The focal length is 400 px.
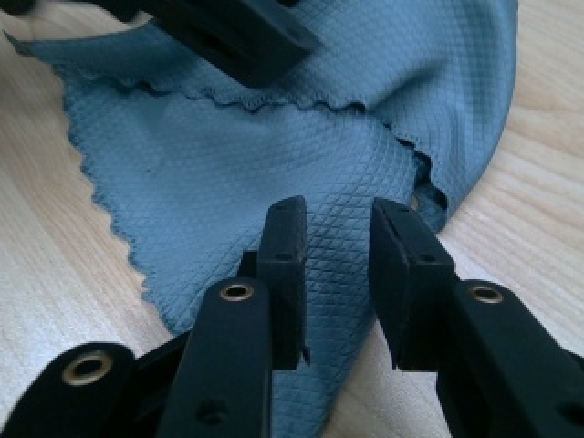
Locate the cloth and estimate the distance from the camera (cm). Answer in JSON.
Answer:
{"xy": [221, 165], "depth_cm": 12.8}

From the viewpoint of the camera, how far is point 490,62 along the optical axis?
127 millimetres

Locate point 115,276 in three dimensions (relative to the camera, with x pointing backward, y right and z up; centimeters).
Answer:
(-12.2, -5.3, -1.7)

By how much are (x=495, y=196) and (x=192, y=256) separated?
0.331 feet

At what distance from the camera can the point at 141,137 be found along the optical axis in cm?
14.0

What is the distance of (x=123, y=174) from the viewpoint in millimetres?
136

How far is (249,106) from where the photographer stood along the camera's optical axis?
0.456 feet

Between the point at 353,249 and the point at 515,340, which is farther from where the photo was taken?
the point at 353,249

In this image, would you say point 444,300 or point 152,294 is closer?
point 444,300

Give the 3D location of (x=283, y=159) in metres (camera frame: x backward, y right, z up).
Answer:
(-0.127, -0.002, 0.019)

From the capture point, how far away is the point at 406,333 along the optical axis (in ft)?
0.235

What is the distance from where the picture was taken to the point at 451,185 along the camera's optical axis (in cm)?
11.4

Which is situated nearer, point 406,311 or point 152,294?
point 406,311

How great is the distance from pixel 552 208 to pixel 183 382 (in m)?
0.130

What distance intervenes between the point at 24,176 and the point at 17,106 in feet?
0.122

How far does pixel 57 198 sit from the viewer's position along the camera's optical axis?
0.137 meters

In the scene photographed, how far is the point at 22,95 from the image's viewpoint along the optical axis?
0.534ft

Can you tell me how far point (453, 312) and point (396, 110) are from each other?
0.083 m
